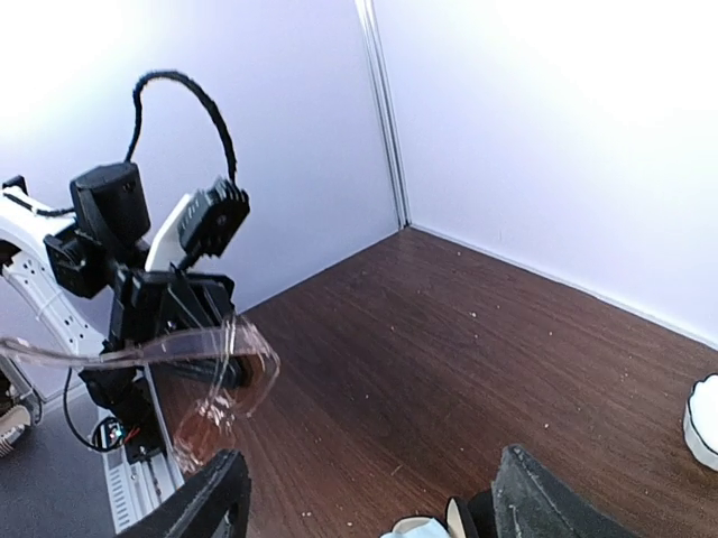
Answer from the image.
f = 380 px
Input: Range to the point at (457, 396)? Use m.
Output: 0.494 metres
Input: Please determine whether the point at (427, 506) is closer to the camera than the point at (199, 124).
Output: Yes
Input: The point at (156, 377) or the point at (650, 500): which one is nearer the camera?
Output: The point at (650, 500)
